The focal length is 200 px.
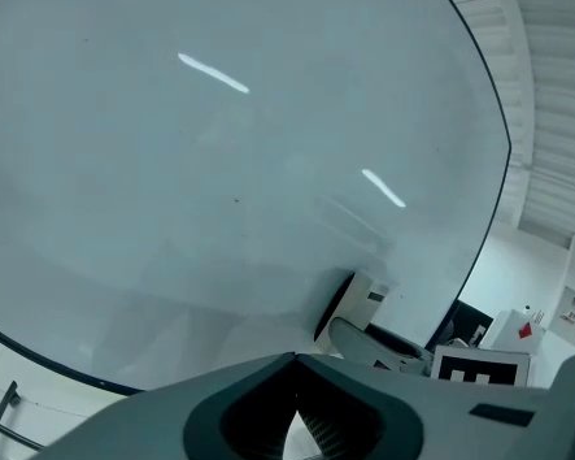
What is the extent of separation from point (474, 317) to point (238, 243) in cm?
164.3

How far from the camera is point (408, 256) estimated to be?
0.286m

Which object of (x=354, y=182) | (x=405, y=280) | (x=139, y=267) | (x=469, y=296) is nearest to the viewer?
(x=139, y=267)

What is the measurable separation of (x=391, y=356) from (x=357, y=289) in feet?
0.298

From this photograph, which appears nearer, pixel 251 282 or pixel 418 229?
pixel 251 282

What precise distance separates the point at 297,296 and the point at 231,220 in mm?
122

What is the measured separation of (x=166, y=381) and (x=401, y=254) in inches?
15.22

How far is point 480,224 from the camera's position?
0.395 meters

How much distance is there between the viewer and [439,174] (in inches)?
10.55

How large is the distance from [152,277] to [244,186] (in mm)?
123

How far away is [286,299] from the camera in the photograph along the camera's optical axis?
22.5 centimetres

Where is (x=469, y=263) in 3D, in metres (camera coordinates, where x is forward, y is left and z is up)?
(0.419, -0.510, -0.082)

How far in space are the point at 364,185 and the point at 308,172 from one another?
74 millimetres

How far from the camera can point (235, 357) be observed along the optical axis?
8.64 inches

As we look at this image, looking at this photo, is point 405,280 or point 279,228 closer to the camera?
point 279,228

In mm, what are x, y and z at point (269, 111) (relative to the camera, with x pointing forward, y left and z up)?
(167, 17, 108)

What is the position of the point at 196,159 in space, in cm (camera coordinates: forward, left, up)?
(15.9, 7.8, 6.1)

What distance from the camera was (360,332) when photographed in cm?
20.0

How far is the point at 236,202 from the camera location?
0.591 ft

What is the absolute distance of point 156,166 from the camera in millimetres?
148

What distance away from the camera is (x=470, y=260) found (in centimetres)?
41.9

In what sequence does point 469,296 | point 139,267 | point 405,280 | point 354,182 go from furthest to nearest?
point 469,296, point 405,280, point 354,182, point 139,267

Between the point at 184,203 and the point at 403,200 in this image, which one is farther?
the point at 403,200
